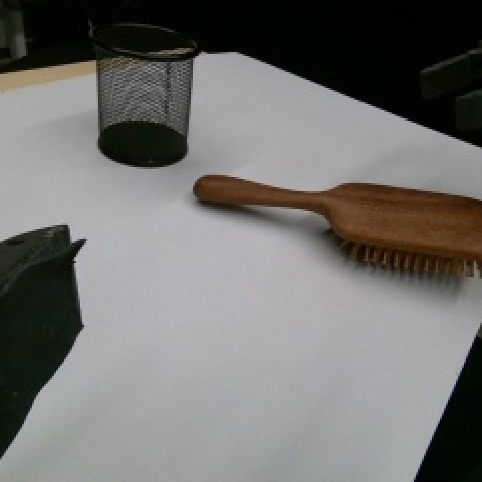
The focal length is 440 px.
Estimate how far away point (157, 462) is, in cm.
19.4
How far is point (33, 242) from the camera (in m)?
0.080
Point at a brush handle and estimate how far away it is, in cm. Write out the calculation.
Position in the image: (223, 189)
Edges: (196, 186), (321, 201)
Apparent size = √((321 − 196)² + (201 − 186)²) = 126 px
Physical size ≈ 10.0 cm
Distance = focal length × physical size / apparent size = 440 × 10.0 / 126 = 34.9 cm
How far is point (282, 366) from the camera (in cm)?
24.7
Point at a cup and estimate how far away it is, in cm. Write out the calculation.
Position in the image: (135, 119)
Edges: (99, 94), (189, 94)
Apparent size = 189 − 99 = 90 px
Physical size ≈ 7.4 cm
Distance = focal length × physical size / apparent size = 440 × 7.4 / 90 = 36.2 cm
